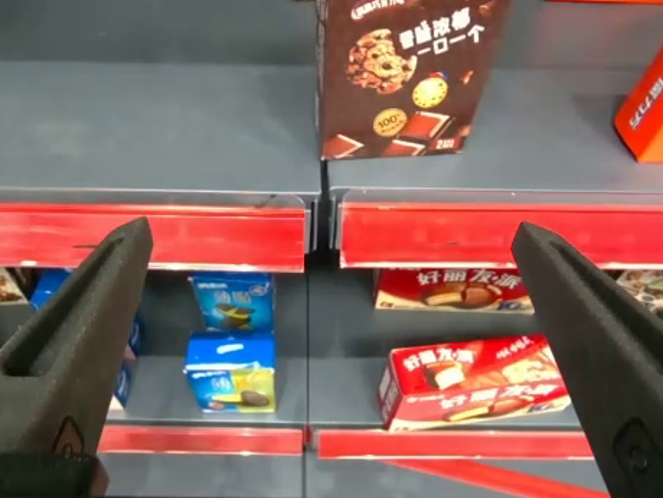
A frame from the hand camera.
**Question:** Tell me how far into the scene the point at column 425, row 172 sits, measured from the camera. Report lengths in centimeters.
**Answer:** 32.1 centimetres

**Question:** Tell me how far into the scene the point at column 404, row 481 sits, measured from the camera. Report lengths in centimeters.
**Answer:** 68.2 centimetres

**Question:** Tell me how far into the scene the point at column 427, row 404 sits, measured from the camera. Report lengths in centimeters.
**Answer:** 59.6 centimetres

